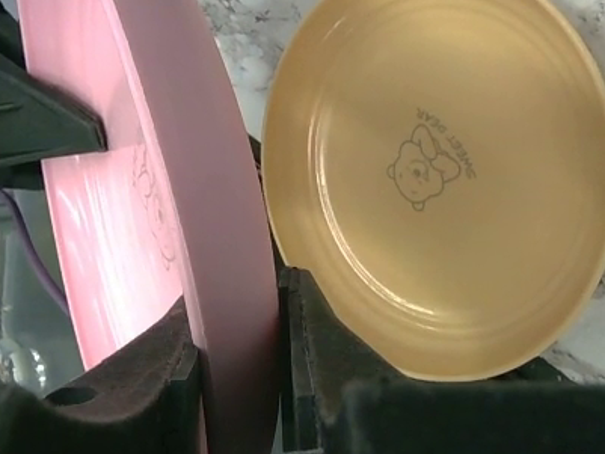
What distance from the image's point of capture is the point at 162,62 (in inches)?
3.60

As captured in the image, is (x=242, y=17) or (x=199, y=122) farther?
(x=242, y=17)

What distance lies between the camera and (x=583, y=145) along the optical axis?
23.6 cm

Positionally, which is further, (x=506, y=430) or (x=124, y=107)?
(x=124, y=107)

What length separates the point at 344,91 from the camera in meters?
0.328

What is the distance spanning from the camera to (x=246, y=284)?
99mm

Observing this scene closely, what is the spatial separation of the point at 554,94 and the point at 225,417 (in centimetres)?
20.5

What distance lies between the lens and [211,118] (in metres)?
0.096

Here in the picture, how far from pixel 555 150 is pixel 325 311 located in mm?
178

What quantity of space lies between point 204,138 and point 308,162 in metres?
0.259

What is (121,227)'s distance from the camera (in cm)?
22.8

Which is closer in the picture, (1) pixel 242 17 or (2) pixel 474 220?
(2) pixel 474 220

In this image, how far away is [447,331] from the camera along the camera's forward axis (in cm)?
29.3

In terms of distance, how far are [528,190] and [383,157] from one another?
82mm

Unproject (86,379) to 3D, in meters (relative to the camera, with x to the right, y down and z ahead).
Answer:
(-0.030, 0.021, 0.081)

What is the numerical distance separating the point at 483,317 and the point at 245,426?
0.200 metres

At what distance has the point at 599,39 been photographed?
0.234 meters

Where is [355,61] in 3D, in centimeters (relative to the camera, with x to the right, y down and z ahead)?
(2.8, -9.0, 31.7)

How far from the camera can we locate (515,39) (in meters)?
0.251

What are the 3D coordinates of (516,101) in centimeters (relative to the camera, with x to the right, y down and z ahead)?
(9.4, -5.5, 25.9)

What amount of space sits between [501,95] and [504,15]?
3.5 centimetres

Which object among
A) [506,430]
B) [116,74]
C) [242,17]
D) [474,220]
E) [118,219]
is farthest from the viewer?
[242,17]

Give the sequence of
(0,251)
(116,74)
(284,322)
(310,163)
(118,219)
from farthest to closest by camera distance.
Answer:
(0,251) > (310,163) > (118,219) > (116,74) > (284,322)
